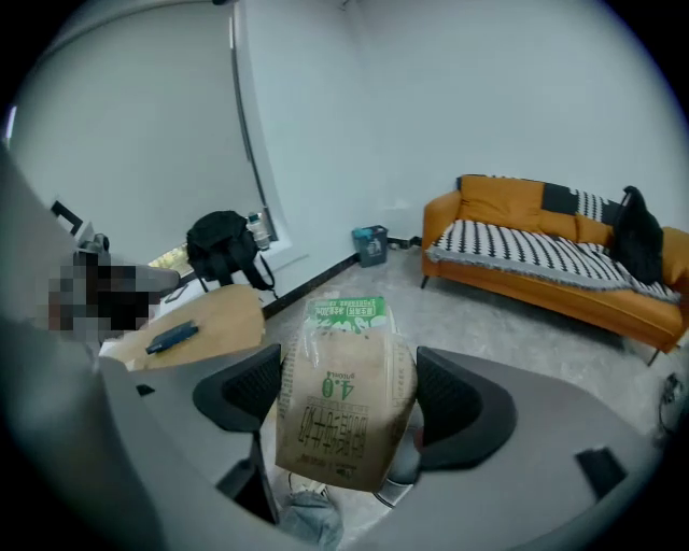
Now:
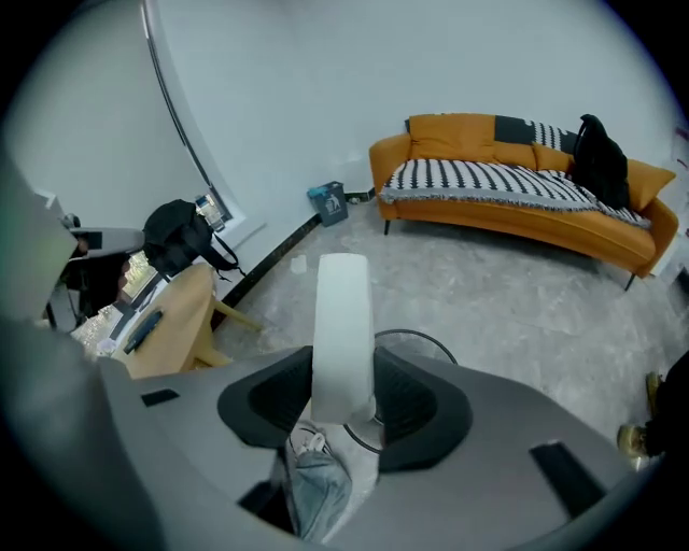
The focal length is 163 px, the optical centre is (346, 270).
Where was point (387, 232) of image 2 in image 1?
[423, 287]
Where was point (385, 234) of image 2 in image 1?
[422, 288]
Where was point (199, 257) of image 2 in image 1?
[240, 272]
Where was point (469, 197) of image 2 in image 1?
[513, 269]
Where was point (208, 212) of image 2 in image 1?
[257, 230]
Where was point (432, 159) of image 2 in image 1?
[479, 223]
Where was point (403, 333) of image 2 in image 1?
hidden
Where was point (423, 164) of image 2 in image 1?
[471, 227]
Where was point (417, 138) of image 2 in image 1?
[467, 198]
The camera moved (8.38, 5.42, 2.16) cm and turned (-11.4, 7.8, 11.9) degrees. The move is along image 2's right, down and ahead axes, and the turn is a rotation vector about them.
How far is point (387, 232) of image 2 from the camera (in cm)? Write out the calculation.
Match in image 1: (423, 287)
Lens distortion: small
Without the rotation = (423, 287) rotated by (11.4, -7.8, -11.9) degrees = (396, 241)
Disparity in x = 396 - 387 = 9 px, too small to triangulate
Estimated depth ≈ 98.6 cm
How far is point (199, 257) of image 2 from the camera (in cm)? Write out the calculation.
Match in image 1: (240, 272)
Lens distortion: too large to triangulate
Estimated depth ≈ 66.5 cm
